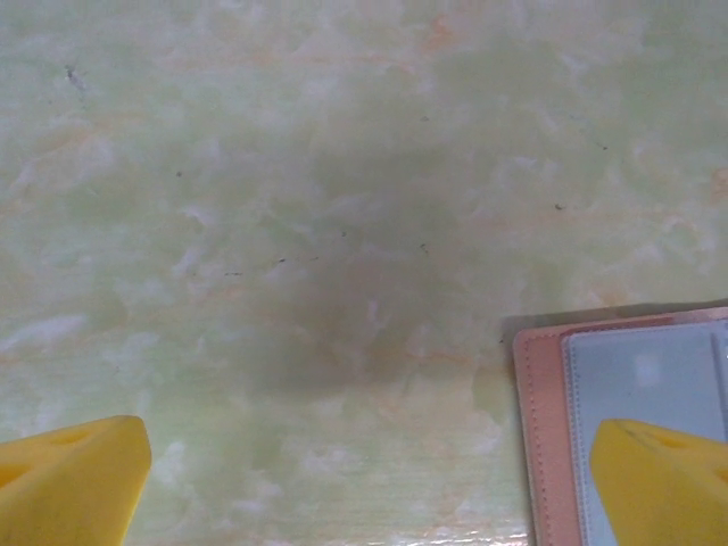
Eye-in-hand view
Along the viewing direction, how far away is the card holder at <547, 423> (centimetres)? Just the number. 15.6
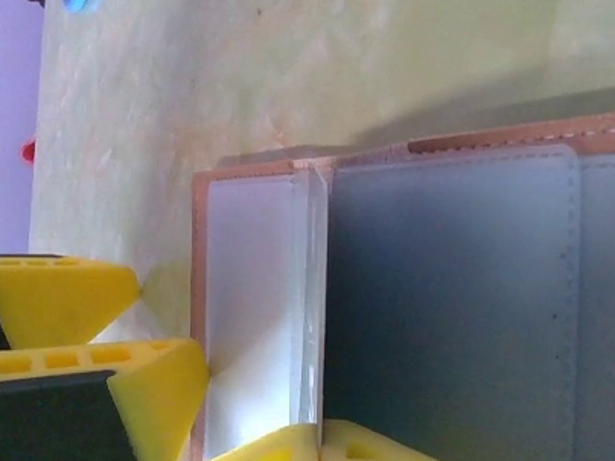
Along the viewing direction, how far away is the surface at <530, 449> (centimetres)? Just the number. 8.6
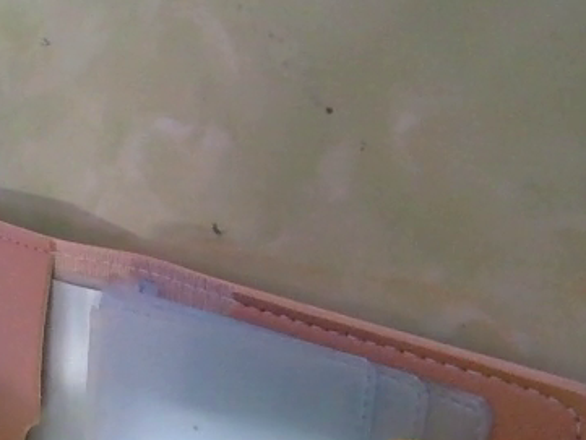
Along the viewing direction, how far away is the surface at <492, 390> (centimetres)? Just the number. 9.6
